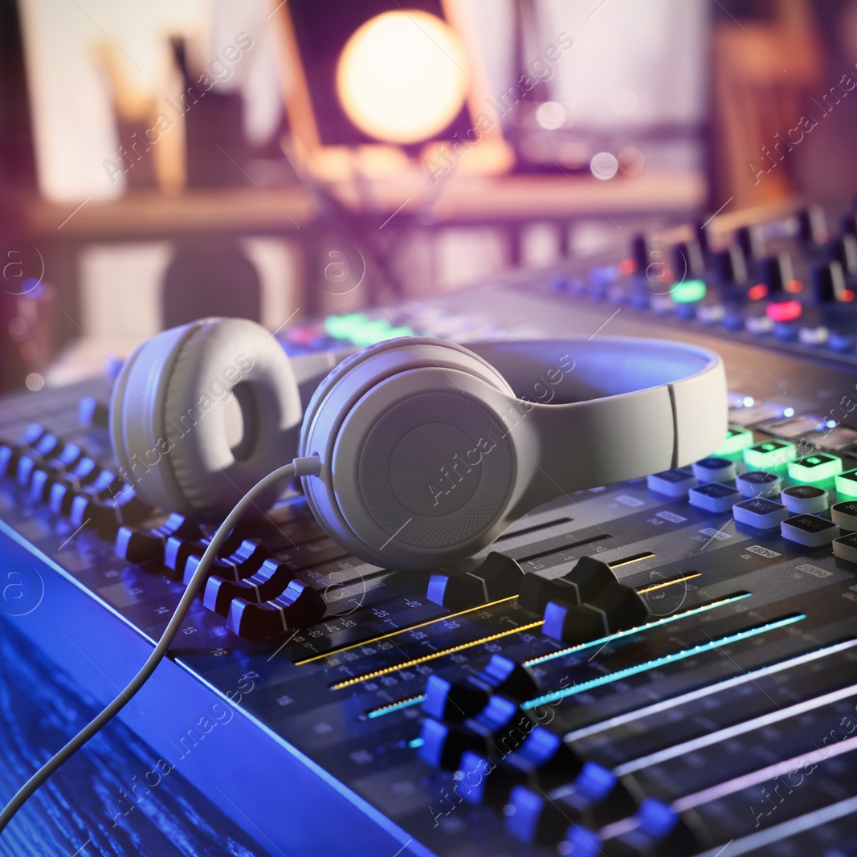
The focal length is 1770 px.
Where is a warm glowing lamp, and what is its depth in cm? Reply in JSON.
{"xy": [402, 76], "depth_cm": 161.3}
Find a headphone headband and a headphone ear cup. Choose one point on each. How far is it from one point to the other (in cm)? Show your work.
Headphone headband: pixel (611, 406), depth ≈ 56.6 cm
Headphone ear cup: pixel (408, 451), depth ≈ 53.0 cm
Offset in the image plane ≈ 6.5 cm
Depth offset = 56.6 - 53.0 = 3.6 cm
Straight-line distance = √(offset in the image plane² + depth offset²) = √(6.5² + 3.6²) = 7.4 cm
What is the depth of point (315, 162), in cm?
165.1
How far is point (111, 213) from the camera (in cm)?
155.9
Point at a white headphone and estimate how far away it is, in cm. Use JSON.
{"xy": [408, 426], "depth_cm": 52.8}
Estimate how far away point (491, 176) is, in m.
1.70
